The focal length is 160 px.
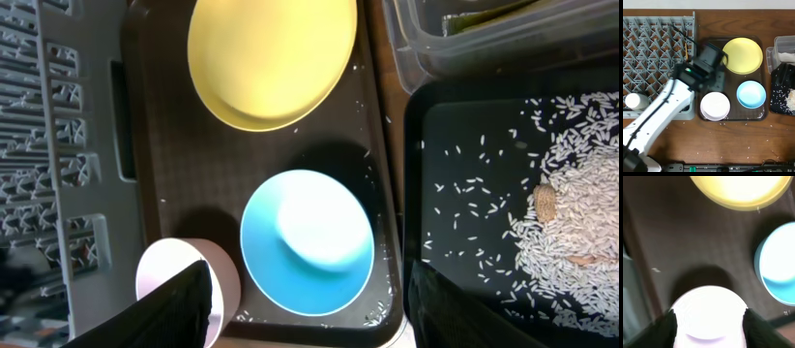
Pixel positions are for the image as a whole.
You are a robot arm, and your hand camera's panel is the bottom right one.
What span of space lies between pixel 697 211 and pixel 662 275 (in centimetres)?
11.7

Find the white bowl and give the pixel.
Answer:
[709, 305]

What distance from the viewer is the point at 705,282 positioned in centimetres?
25.5

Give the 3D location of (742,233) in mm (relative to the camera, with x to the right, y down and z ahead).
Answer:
(56, -48, 260)

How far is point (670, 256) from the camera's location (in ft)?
0.80

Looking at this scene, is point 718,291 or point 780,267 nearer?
point 718,291

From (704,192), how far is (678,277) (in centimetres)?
13.8

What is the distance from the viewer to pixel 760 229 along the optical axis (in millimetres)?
264

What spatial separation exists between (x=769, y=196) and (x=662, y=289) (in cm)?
22.9

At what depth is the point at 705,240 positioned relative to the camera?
9.93 inches

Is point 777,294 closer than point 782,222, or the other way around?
point 777,294

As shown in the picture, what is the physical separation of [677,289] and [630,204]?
0.486 feet

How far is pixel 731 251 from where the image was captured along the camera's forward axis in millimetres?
259

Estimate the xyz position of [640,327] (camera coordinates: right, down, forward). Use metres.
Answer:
(-0.091, 0.087, 0.204)

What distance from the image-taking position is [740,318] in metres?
0.24

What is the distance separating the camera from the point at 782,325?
27.6 centimetres

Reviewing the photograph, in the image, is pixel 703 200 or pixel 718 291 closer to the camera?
pixel 718 291

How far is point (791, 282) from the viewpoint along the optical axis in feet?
0.87
